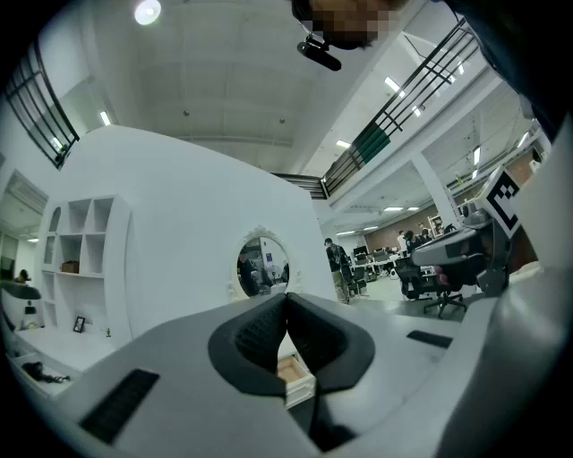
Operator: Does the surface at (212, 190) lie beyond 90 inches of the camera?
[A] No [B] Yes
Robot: [A]
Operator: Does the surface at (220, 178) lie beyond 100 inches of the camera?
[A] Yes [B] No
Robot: [B]
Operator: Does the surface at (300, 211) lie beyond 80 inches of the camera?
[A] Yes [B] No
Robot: [B]
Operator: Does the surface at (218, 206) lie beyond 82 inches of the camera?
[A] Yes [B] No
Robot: [B]
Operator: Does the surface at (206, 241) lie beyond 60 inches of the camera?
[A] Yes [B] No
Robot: [B]
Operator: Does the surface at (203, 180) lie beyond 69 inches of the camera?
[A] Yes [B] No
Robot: [B]
